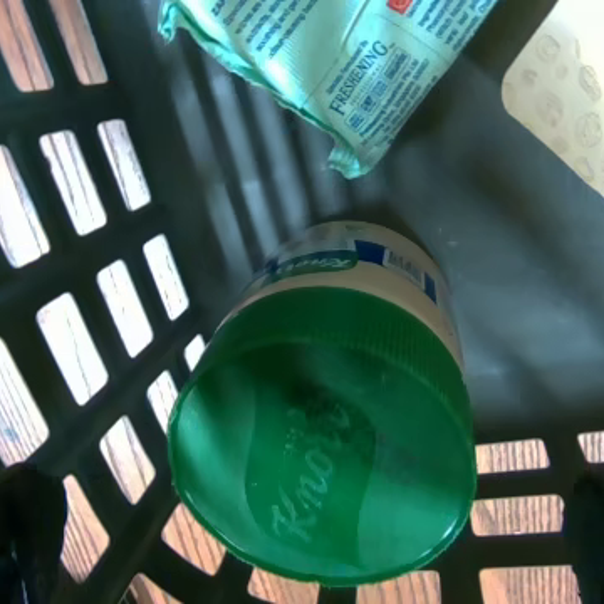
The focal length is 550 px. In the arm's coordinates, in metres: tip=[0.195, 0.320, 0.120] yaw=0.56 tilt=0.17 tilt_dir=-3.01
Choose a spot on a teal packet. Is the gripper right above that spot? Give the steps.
Teal packet: pixel (348, 57)
Where the gripper would land: (315, 439)
Gap right in the picture ≈ -0.001 m
Gap up in the picture ≈ 0.072 m
Picture right, in the arm's axes = (cos(yaw), sin(yaw)) = (cos(0.56), sin(0.56)) = (0.847, 0.531)
Picture up, in the arm's axes = (-sin(yaw), cos(yaw)) = (-0.531, 0.847)
Move = gap right · picture right + gap up · picture up = -0.001 · (0.847, 0.531) + 0.072 · (-0.531, 0.847) = (-0.039, 0.060) m
Goal = tip + move = (0.195, 0.320) + (-0.039, 0.060) = (0.156, 0.380) m
Distance to move = √((-0.039)² + 0.060²) = 0.072 m
Lined up (within 0.02 m)? 0.072 ≥ 0.02, so no
